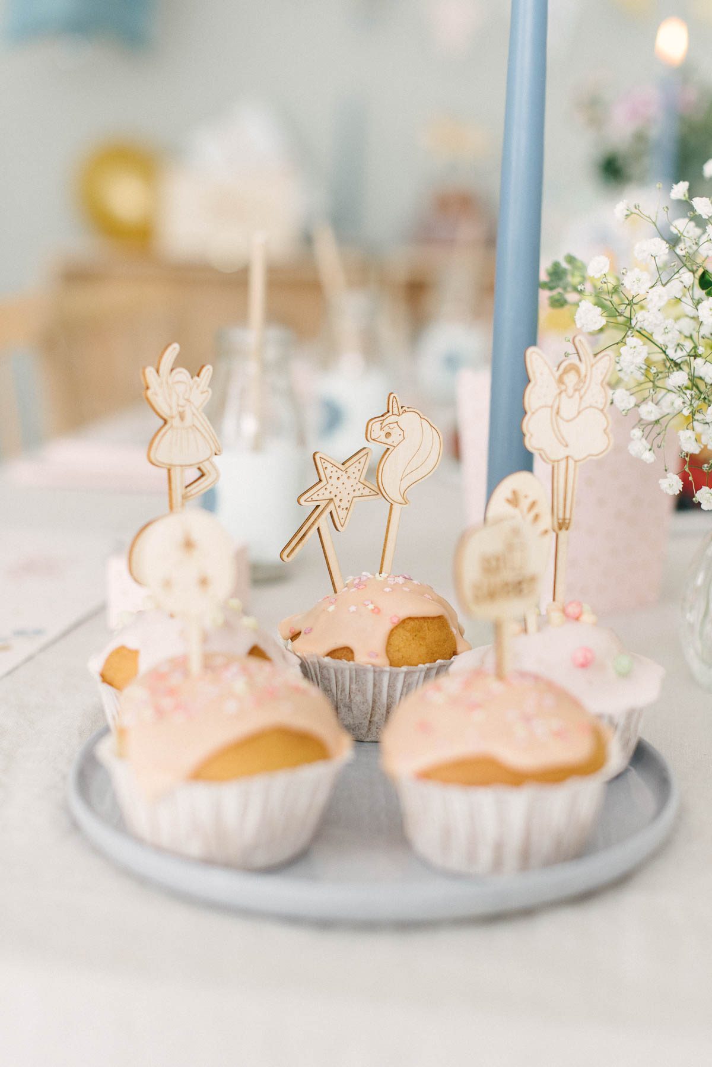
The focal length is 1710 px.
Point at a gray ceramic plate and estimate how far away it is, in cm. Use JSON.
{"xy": [381, 854], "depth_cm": 52.8}
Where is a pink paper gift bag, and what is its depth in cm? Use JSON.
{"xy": [598, 515], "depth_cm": 82.1}
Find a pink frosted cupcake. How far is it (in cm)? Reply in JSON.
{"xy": [225, 761], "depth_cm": 50.5}
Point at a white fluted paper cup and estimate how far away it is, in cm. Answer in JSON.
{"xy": [228, 812], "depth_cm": 50.0}
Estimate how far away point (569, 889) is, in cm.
50.4
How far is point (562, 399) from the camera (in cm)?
58.9
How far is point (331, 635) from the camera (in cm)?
63.6
